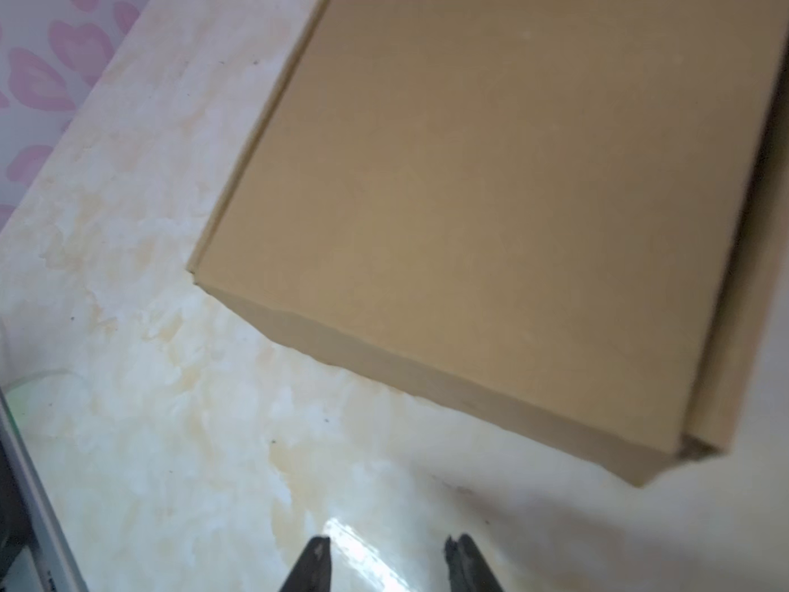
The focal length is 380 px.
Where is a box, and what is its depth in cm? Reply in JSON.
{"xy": [501, 220], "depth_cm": 9.0}
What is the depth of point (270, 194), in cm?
12.8
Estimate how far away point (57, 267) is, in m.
0.310
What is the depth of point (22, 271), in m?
0.340
